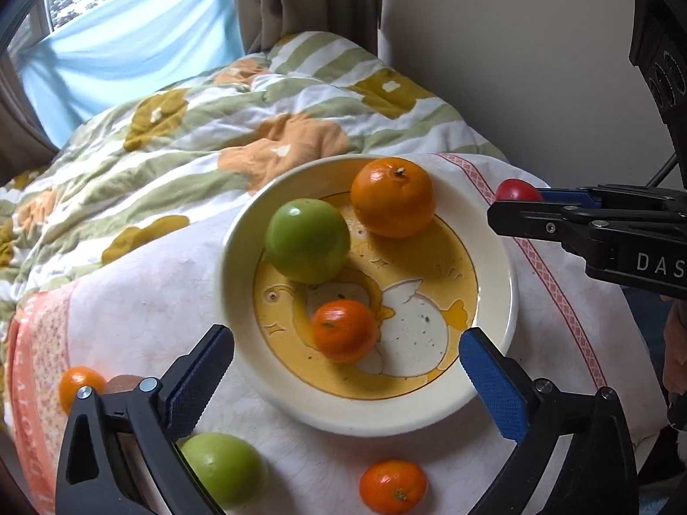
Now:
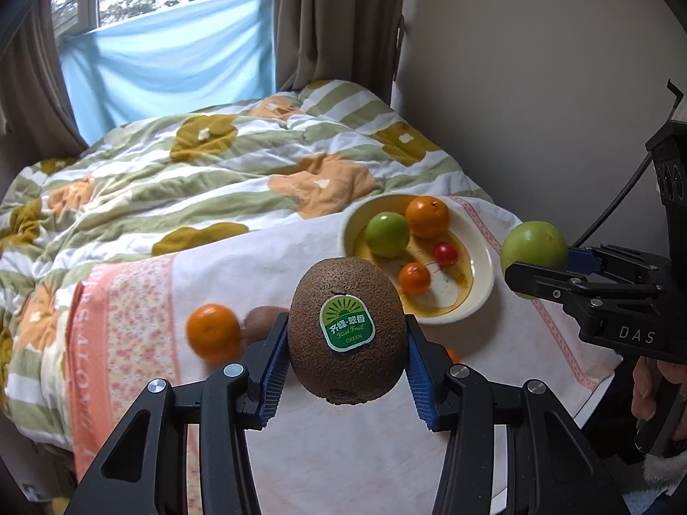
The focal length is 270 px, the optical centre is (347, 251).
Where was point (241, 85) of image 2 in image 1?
[208, 56]
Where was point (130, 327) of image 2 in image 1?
[46, 376]
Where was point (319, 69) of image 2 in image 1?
[287, 22]
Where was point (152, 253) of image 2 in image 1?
[102, 262]
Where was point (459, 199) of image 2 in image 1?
[457, 158]
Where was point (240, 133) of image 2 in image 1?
[190, 106]
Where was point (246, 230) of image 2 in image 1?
[187, 223]
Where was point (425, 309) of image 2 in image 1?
[378, 380]
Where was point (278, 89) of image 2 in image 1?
[246, 53]
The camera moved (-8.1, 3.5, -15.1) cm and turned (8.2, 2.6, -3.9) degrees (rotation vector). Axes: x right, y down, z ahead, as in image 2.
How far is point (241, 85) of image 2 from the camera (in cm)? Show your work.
In image 1: (208, 56)
Lens distortion: too large to triangulate
Estimated depth: about 110.2 cm
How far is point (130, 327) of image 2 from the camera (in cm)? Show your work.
In image 1: (46, 376)
Lens distortion: too large to triangulate
Estimated depth: about 23.3 cm
